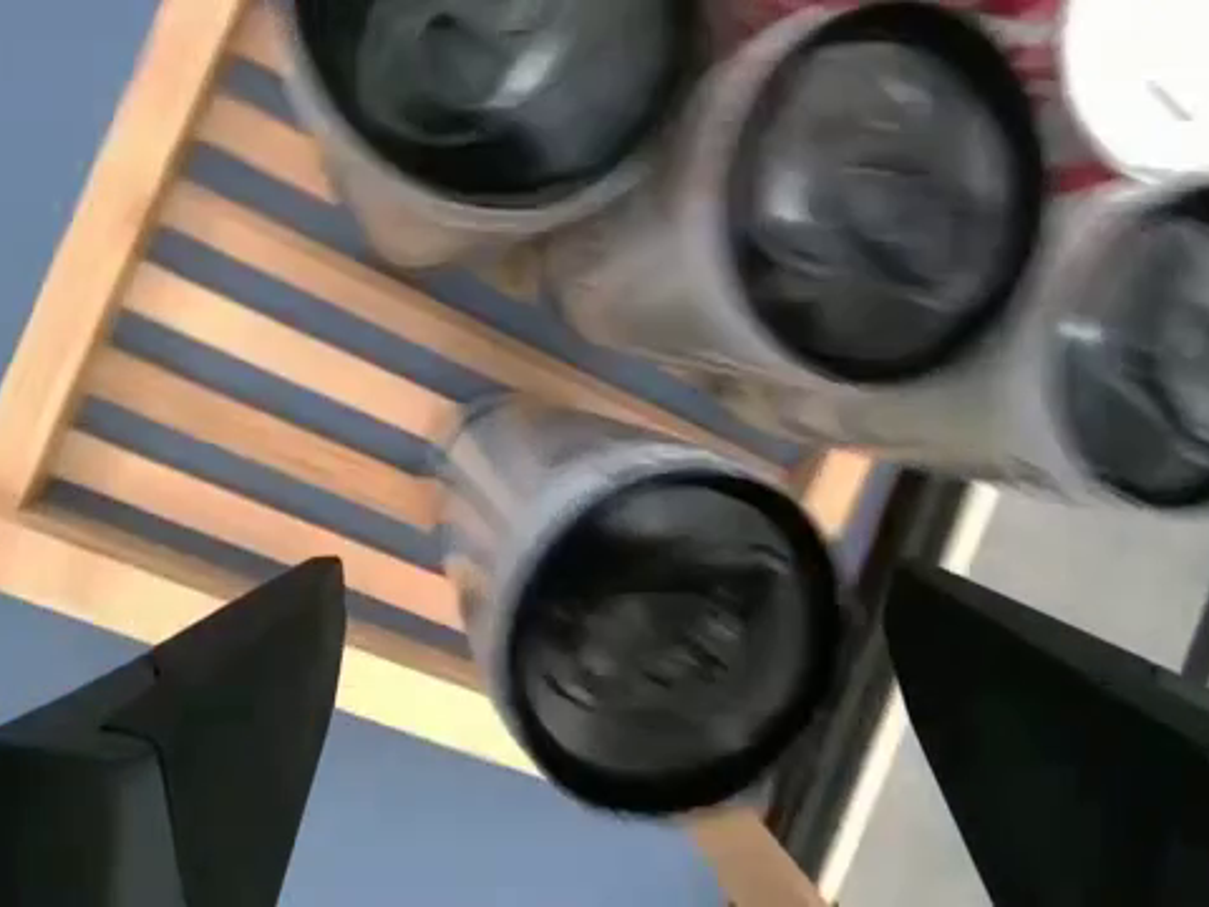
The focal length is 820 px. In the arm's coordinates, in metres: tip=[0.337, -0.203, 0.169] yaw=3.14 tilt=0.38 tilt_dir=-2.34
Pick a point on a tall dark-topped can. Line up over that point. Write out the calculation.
Tall dark-topped can: at (661, 633)
Going straight down, the gripper lands at: (608, 587)
Offset right in the image ≈ 0.008 m
Offset up in the image ≈ -0.007 m
Image right, in the arm's axes = (cos(yaw), sin(yaw)) = (cos(3.14), sin(3.14)) = (-1.000, 0.002)
Image up, in the arm's axes = (-sin(yaw), cos(yaw)) = (-0.002, -1.000)
Move = offset right × image right + offset up × image up = 0.008 × (-1.000, 0.002) + (-0.007) × (-0.002, -1.000) = (-0.008, 0.007) m
Goal = tip + move = (0.337, -0.203) + (-0.008, 0.007) = (0.329, -0.196) m
Distance to move = √((-0.008)² + 0.007²) = 0.011 m
Lined up already (within 0.02 m)? 0.011 < 0.02, so yes
